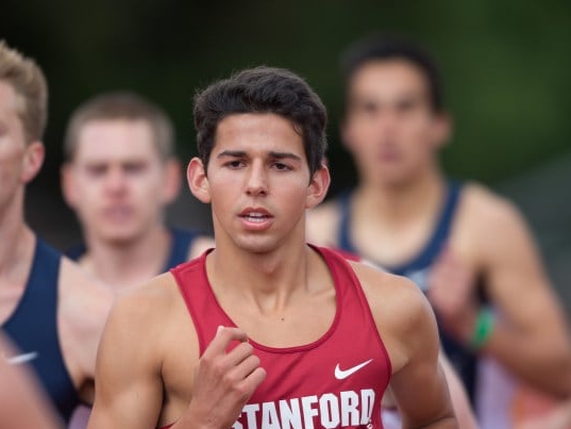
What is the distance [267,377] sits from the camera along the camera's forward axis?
285 inches

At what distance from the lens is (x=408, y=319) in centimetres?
760

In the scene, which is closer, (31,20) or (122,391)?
(122,391)

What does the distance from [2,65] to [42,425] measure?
4710 mm

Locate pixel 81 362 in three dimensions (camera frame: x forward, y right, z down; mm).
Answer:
(8854, -607, 439)

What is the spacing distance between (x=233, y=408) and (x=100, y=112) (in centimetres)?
679

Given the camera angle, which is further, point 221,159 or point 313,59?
point 313,59

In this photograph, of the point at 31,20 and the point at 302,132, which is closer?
the point at 302,132

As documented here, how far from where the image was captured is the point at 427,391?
7.78 metres

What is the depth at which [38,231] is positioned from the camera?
3503 cm

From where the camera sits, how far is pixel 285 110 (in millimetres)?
7488

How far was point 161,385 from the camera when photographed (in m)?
7.31

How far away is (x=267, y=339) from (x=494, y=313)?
595 cm

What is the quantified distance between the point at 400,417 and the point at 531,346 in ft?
14.7

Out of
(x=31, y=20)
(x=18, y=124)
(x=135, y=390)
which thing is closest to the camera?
(x=135, y=390)

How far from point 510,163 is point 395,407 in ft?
90.8

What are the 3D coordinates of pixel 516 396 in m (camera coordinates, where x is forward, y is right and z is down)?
(14.34, 1.11, 0.87)

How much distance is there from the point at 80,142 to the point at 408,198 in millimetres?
1745

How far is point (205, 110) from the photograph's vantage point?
7657 millimetres

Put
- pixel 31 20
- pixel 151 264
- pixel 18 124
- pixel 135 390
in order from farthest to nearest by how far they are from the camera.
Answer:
pixel 31 20
pixel 151 264
pixel 18 124
pixel 135 390

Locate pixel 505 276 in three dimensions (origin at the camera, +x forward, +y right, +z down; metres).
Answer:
(13.13, 0.97, 0.27)

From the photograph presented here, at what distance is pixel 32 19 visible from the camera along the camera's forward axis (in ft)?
120

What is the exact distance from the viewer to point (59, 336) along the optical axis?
353 inches
